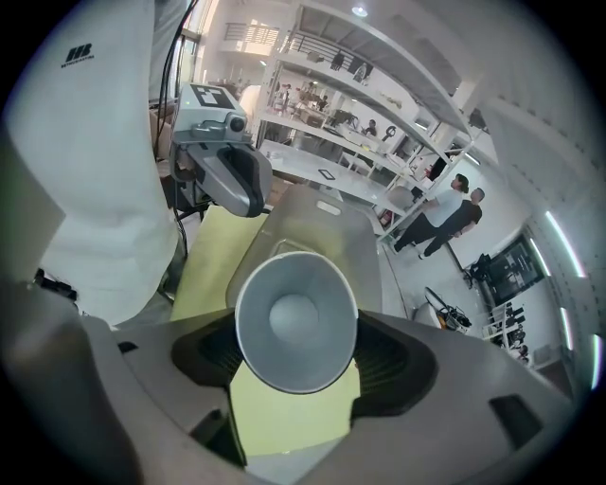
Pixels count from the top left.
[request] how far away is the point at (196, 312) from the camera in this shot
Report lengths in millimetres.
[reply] roughly 318 millimetres
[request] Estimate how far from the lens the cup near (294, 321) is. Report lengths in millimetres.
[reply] roughly 91 millimetres
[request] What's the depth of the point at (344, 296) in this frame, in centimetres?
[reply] roughly 7.3 centimetres
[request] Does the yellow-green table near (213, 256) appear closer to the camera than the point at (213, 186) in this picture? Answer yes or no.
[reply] no
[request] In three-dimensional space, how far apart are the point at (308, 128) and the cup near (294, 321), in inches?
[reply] roughly 47.9 inches
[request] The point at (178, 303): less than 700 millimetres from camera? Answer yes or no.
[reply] yes
